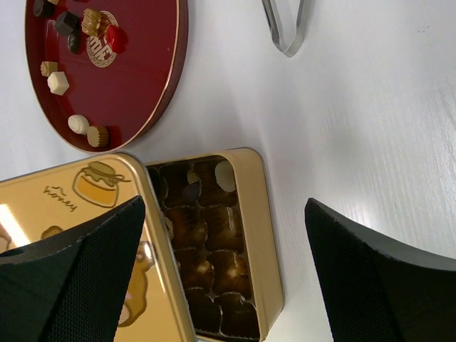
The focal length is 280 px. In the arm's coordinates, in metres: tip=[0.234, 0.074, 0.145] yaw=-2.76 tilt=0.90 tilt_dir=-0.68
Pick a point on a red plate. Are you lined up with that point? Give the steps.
Red plate: at (122, 96)
Where the gripper would land, going straight down: (300, 176)
Gap right in the picture ~ -0.234 m
Gap up in the picture ~ 0.088 m
Picture right, in the arm's axes = (cos(yaw), sin(yaw)) = (cos(-2.76), sin(-2.76)) = (-0.928, -0.372)
Picture up, in the arm's axes = (-sin(yaw), cos(yaw)) = (0.372, -0.928)
Move = gap right * picture right + gap up * picture up = -0.234 * (-0.928, -0.372) + 0.088 * (0.372, -0.928) = (0.250, 0.005) m
Goal = tip + move = (0.234, 0.074) + (0.250, 0.005) = (0.484, 0.079) m
Distance to move = sqrt(0.250**2 + 0.005**2) = 0.250 m
Lined up (within 0.02 m)? 0.250 >= 0.02, so no
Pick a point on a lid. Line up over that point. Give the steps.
Lid: at (46, 202)
Where the gripper would land, going straight down: (300, 176)
Gap right in the picture ~ -0.142 m
Gap up in the picture ~ -0.013 m
Picture right, in the arm's axes = (cos(yaw), sin(yaw)) = (cos(-2.76), sin(-2.76)) = (-0.928, -0.372)
Picture up, in the arm's axes = (-sin(yaw), cos(yaw)) = (0.372, -0.928)
Move = gap right * picture right + gap up * picture up = -0.142 * (-0.928, -0.372) + (-0.013) * (0.372, -0.928) = (0.127, 0.065) m
Goal = tip + move = (0.234, 0.074) + (0.127, 0.065) = (0.361, 0.139) m
Distance to move = sqrt(0.127**2 + 0.065**2) = 0.143 m
Lined up before the move (within 0.02 m)? 0.143 >= 0.02, so no
